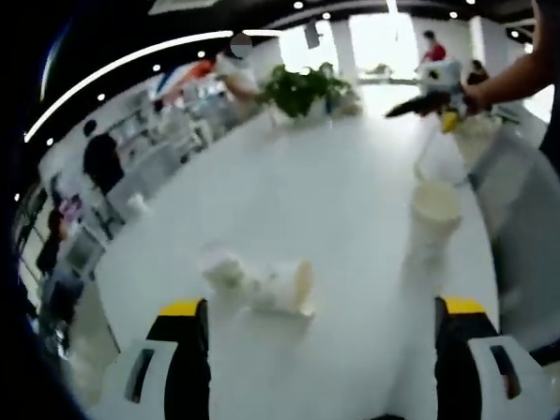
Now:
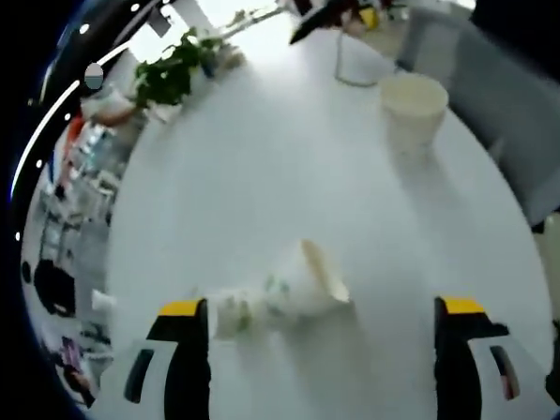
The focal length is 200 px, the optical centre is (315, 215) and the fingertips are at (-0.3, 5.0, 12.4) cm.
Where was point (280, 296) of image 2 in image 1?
[266, 279]
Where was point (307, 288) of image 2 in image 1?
[287, 291]
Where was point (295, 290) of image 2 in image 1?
[278, 283]
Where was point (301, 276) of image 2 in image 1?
[288, 280]
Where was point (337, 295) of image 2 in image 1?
[304, 312]
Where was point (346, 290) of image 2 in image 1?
[313, 307]
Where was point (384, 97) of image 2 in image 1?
[416, 195]
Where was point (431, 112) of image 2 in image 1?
[442, 218]
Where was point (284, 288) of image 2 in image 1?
[272, 276]
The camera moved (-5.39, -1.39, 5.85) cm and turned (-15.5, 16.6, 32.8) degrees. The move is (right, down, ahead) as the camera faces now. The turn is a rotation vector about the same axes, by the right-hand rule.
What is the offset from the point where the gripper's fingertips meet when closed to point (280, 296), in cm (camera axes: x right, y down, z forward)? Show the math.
Same point in image 1: (266, 279)
Lens distortion: too large to triangulate
Estimated depth: about 16.5 cm
Right of the camera: about -3.2 cm
Down from the camera: about 7.2 cm
From the fingertips = (right, down, depth) - fingertips = (-3.2, 7.2, 16.5) - (-0.3, 5.0, 12.4) = (-2.9, 2.2, 4.1) cm
Would the fingertips close on that exact spot? no
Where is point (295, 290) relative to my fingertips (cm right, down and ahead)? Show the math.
Same point in image 1: (278, 283)
Lens distortion: small
Without the rotation = (278, 283) rotated by (15.5, -16.6, -32.8) degrees = (250, 257)
Disparity in x = 250 - 295 = -45 px
Pixels from centre = 250 - 315 = -65 px
Depth = (focal length * move right - pixels from centre * move ahead) / disparity = (200 * (-5.39) - (-65) * 5.85) / (-45) = (-1078 - (-380.25)) / (-45) = -697.75 / (-45) = 15.5 cm
Right of the camera: about -1.7 cm
Down from the camera: about 6.2 cm
From the fingertips = (right, down, depth) - fingertips = (-1.7, 6.2, 15.5) - (-0.3, 5.0, 12.4) = (-1.4, 1.2, 3.1) cm
Would the fingertips close on that exact spot? no
